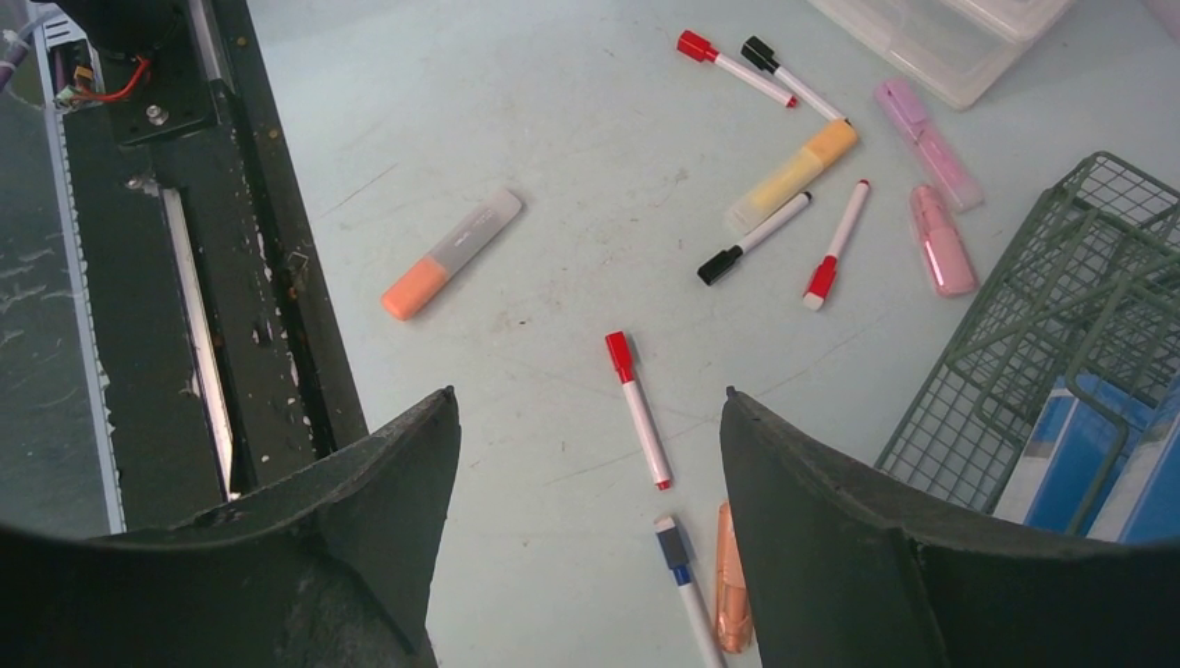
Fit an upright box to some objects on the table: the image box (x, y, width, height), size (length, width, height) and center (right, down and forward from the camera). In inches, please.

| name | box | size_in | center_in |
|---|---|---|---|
| orange highlighter | [381, 189, 142, 132] | [4.6, 0.9, 0.7] | [-3.7, -2.2, 16.4] |
| yellow highlighter | [726, 120, 133, 115] | [4.5, 0.9, 0.7] | [5.8, -4.5, 17.2] |
| pink highlighter | [874, 78, 110, 135] | [4.5, 1.1, 0.6] | [10.0, -5.6, 17.6] |

